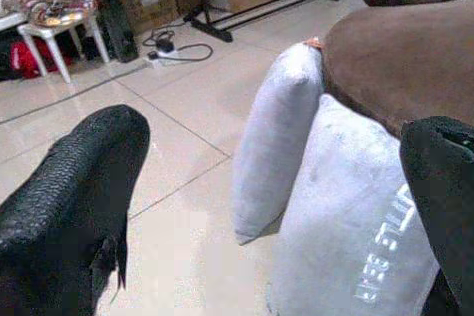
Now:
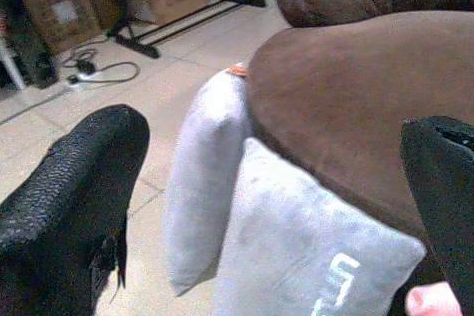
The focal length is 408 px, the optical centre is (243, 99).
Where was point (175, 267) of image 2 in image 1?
[241, 218]
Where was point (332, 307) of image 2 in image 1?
[396, 231]
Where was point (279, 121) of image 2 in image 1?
[354, 81]
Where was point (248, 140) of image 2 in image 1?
[323, 96]
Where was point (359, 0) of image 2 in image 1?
out of view
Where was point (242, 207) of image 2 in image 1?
[315, 148]
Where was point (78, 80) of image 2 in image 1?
[157, 56]
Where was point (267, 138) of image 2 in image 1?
[341, 96]
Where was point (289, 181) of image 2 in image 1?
[360, 128]
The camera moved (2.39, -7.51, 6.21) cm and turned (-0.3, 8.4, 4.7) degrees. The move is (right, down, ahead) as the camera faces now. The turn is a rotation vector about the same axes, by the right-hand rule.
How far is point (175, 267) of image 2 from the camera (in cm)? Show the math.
Match in image 1: (241, 218)
Lens distortion: small
Corrected for the turn = (241, 218) rotated by (0.3, -8.4, -4.7) degrees = (191, 219)
Parallax in y = 219 − 267 = -48 px
Pixels from centre = 219 − 99 = 120 px
Depth = (focal length × move down − pixels from centre × move ahead) / parallax = (408 × (-7.51) − 120 × 6.21) / (-48) = (-3064.08 − 745.2) / (-48) = -3809.28 / (-48) = 79.4 cm
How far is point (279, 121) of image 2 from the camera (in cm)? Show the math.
Match in image 1: (354, 81)
Lens distortion: small
Corrected for the turn = (354, 81) rotated by (0.3, -8.4, -4.7) degrees = (290, 73)
Parallax in y = 73 − 121 = -48 px
Pixels from centre = 73 − 99 = -26 px
Depth = (focal length × move down − pixels from centre × move ahead) / parallax = (408 × (-7.51) − (-26) × 6.21) / (-48) = (-3064.08 − (-161.46)) / (-48) = -2902.62 / (-48) = 60.5 cm
